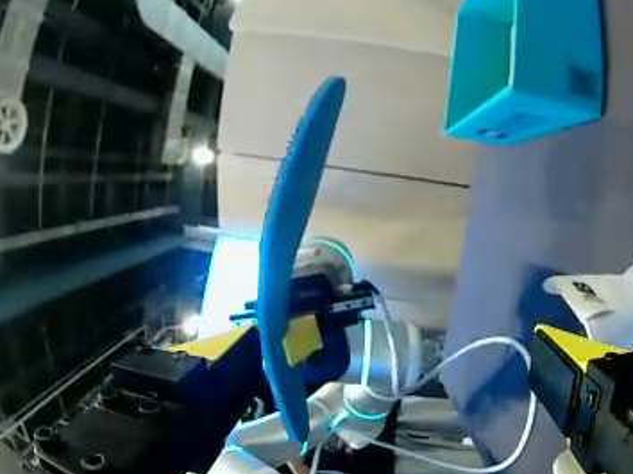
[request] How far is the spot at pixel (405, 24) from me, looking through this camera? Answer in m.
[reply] 1.678 m
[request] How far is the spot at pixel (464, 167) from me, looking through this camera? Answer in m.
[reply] 1.870 m
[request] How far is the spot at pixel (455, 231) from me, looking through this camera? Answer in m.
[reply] 2.001 m
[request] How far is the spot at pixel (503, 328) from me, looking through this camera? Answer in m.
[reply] 0.640 m
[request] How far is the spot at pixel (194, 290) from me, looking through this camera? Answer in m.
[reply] 6.507 m
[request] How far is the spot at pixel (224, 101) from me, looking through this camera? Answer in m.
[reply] 1.960 m
